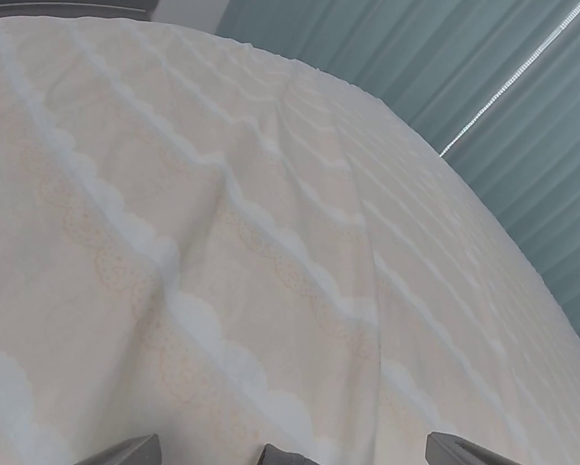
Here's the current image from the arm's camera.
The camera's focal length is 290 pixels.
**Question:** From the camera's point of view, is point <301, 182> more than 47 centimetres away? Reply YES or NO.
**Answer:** NO.

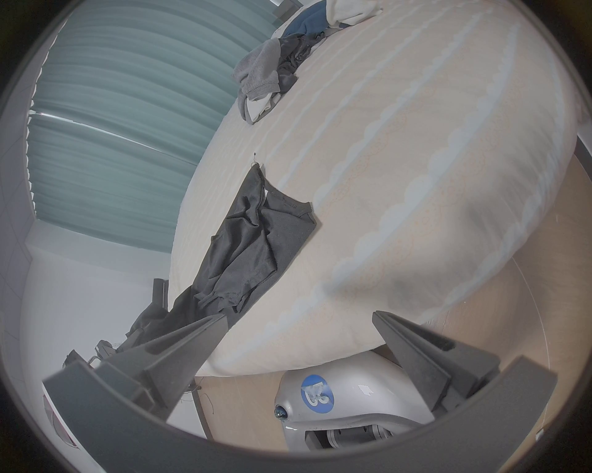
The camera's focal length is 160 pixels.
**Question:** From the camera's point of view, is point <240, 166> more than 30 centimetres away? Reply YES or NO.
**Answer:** YES.

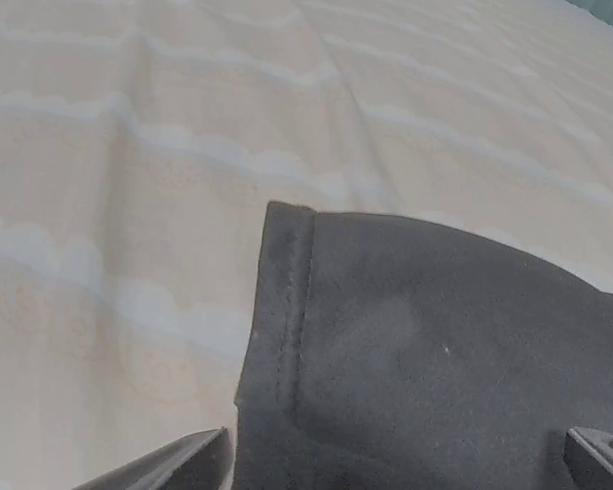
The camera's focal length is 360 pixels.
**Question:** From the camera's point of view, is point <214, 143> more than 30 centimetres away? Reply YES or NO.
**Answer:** NO.

